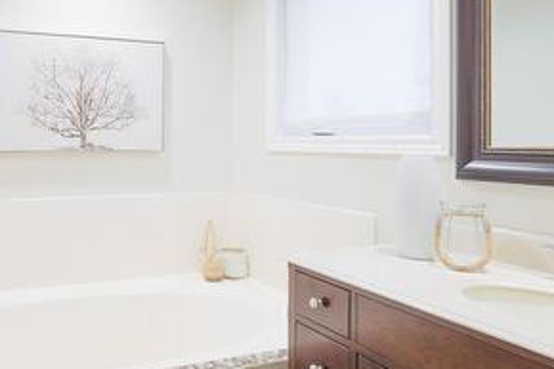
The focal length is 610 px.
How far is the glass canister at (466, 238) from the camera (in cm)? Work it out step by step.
Edge pixels: (463, 203), (463, 272)
Real size: about 18.6 cm
Size in the image = 272 - 203 = 69 px
Distance = focal length * real size / size in the image = 610 * 18.6 / 69 = 164.4 cm
